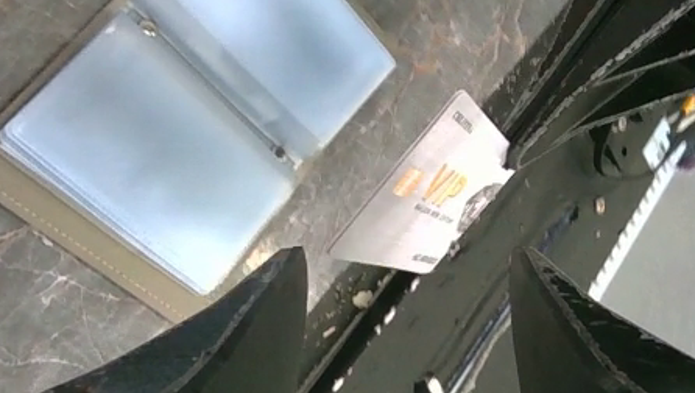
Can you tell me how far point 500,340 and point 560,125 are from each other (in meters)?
0.19

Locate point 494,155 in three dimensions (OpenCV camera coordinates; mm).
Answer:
(47, -13, 210)

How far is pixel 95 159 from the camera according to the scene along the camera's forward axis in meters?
0.25

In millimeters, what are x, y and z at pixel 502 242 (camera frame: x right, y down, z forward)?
(89, 26, 378)

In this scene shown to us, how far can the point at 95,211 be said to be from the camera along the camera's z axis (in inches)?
9.82

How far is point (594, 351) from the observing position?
0.08 metres

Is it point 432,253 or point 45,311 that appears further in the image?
point 45,311

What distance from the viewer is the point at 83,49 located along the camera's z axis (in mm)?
245

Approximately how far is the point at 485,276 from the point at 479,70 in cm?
11.3

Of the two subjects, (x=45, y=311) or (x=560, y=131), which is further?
(x=45, y=311)

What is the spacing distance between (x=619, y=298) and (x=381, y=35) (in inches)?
9.85

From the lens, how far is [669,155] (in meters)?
0.46

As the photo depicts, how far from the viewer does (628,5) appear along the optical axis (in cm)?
18.7

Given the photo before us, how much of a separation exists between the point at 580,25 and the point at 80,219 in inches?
7.20

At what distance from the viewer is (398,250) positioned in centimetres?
20.3

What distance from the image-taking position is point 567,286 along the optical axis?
11.0 centimetres

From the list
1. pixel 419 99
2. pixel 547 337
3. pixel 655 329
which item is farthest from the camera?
pixel 655 329

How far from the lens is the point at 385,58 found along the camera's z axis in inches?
11.81

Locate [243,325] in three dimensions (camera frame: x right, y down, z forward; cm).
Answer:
(-1.4, 1.8, 9.7)

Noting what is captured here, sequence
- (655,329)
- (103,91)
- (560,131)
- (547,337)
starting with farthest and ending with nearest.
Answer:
(655,329), (103,91), (560,131), (547,337)

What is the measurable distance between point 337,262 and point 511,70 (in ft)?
0.50

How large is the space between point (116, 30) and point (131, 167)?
0.05m

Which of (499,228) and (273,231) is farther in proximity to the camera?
(499,228)
